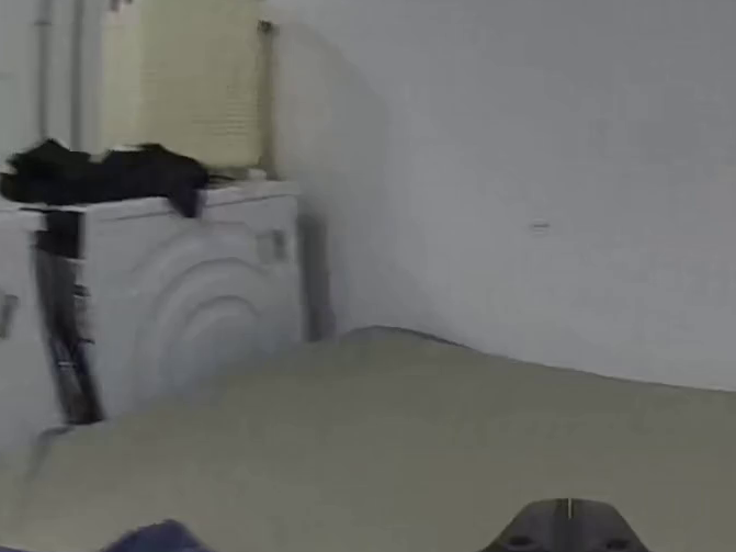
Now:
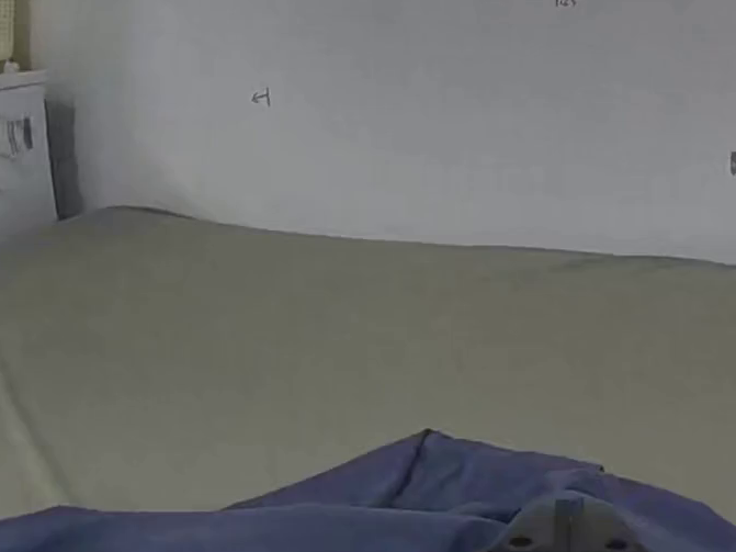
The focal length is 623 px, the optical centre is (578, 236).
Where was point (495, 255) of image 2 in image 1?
out of view
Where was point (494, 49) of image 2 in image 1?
out of view
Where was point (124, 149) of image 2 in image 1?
[382, 268]
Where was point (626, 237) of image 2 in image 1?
out of view
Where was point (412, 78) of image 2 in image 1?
[715, 215]
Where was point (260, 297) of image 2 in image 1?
[575, 464]
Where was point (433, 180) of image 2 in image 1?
[735, 324]
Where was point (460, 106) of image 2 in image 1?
out of view
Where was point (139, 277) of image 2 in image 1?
[424, 425]
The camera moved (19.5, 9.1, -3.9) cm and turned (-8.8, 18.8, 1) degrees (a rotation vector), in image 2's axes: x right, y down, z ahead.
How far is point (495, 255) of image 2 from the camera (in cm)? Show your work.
Same point in image 1: out of view, so can't triangulate
Depth ≈ 108.7 cm
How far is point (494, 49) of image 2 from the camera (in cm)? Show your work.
Same point in image 1: out of view, so can't triangulate
Depth ≈ 112.1 cm
